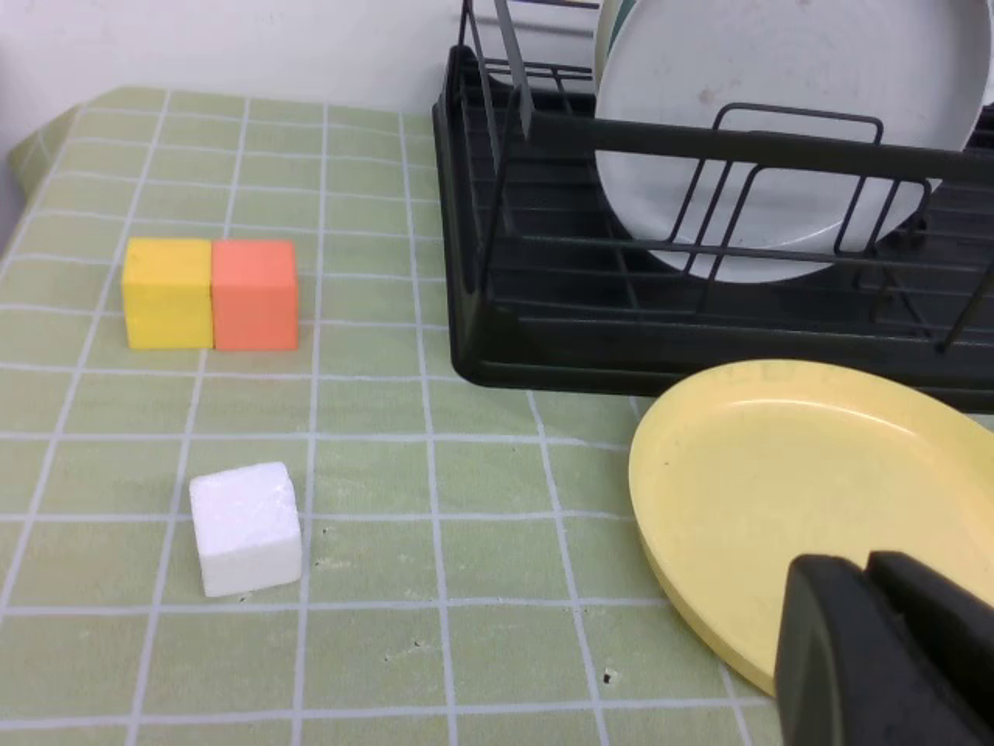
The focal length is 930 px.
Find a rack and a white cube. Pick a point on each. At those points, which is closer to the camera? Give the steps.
Rack: pixel (564, 302), depth ≈ 49.5 cm
White cube: pixel (246, 524), depth ≈ 34.2 cm
Depths: 34.2 < 49.5
Closer: white cube
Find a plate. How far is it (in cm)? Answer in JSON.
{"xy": [768, 462], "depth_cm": 45.0}
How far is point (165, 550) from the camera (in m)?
0.362
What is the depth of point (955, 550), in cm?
41.7
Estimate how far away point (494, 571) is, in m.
0.373
